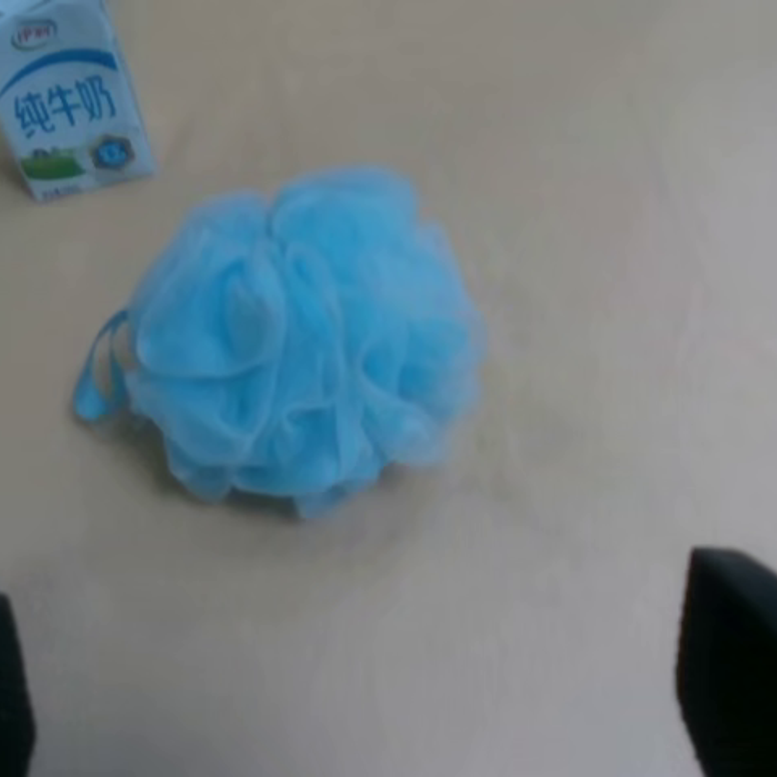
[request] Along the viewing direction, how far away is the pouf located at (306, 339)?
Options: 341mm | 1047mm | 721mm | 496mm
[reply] 341mm
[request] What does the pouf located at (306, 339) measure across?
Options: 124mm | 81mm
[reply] 124mm
